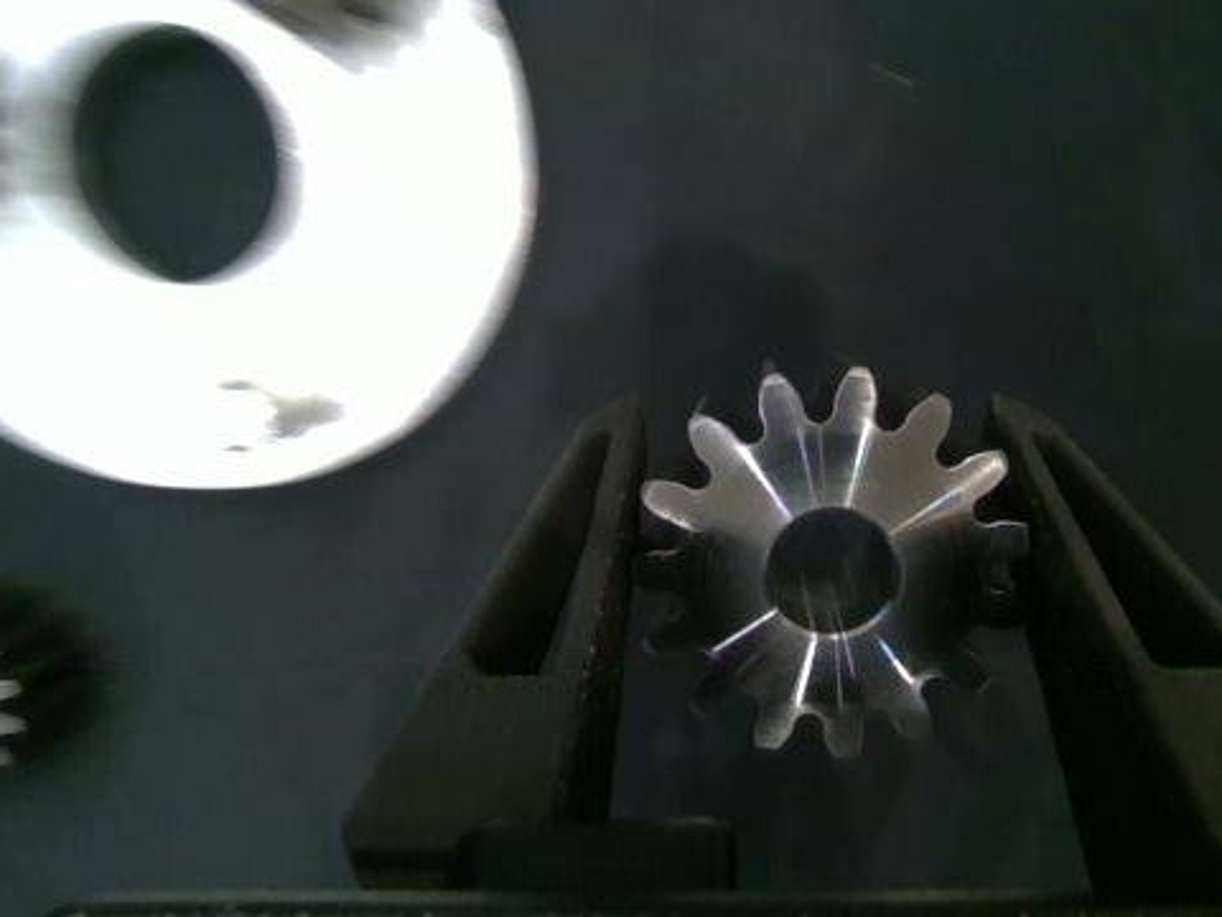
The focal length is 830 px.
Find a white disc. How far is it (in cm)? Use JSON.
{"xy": [235, 380], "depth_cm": 17.7}
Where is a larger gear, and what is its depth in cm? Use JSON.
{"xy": [854, 589], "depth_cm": 9.9}
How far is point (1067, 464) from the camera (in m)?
0.101
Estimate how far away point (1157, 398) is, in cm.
19.2
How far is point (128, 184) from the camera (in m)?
0.173
